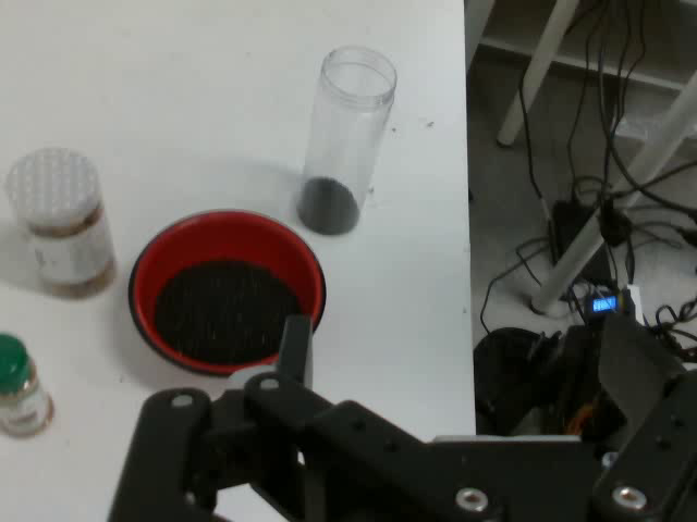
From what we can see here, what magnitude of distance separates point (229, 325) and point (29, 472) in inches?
6.99

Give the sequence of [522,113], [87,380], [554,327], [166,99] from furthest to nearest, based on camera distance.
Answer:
[522,113], [554,327], [166,99], [87,380]

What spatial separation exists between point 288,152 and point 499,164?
2.977 ft

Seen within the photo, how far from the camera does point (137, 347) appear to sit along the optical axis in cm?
54.8

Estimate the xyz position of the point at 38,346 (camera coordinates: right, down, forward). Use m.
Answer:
(-0.250, 0.069, 0.534)

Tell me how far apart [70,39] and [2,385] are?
47.0 cm

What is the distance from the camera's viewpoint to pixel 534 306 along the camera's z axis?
4.245ft

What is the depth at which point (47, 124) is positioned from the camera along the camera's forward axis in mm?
668

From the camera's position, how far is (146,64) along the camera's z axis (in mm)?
740

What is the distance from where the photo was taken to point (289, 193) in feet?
2.20

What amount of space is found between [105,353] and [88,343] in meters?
0.02

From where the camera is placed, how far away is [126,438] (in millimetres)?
505

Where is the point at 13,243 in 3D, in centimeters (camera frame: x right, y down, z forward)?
(-29.4, -1.6, 58.2)

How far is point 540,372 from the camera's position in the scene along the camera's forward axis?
988 mm

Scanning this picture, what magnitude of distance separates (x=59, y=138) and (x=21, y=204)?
0.22 m

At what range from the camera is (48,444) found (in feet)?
1.62

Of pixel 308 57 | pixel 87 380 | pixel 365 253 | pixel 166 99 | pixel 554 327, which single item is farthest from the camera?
pixel 554 327

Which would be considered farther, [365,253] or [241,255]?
[365,253]

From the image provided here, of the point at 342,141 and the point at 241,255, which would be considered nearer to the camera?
the point at 342,141

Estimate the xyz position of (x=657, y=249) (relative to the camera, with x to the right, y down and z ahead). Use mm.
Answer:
(653, -24, 1411)

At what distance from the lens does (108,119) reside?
686mm

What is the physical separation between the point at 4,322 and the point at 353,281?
29.7cm
